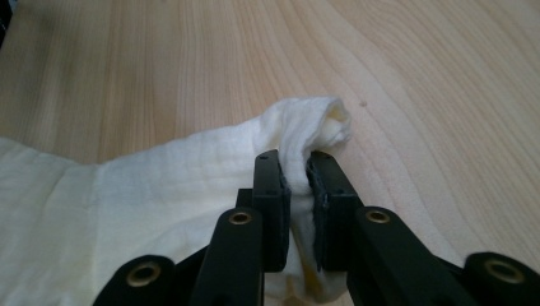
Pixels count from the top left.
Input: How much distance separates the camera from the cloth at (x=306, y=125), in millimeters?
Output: 100 millimeters
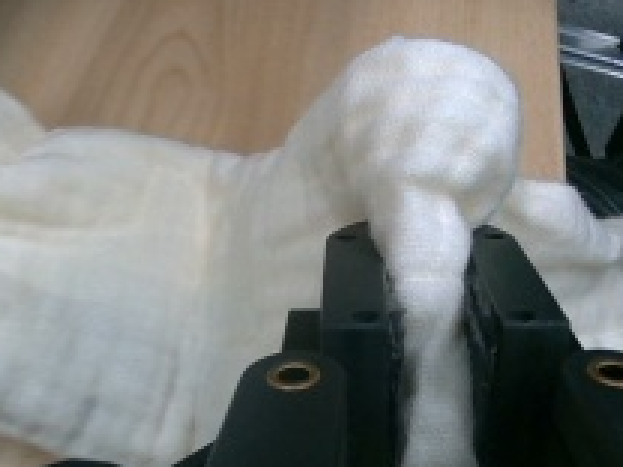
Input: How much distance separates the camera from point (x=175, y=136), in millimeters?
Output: 178 millimeters
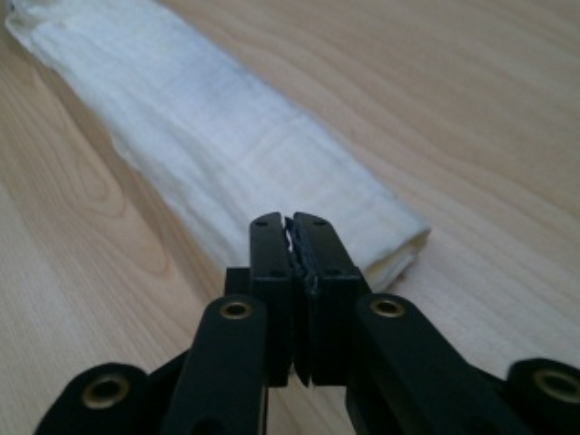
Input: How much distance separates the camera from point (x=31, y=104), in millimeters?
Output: 204 millimeters
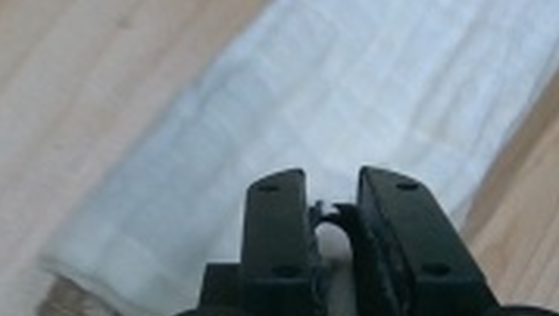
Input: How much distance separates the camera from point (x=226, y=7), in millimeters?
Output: 192 millimeters
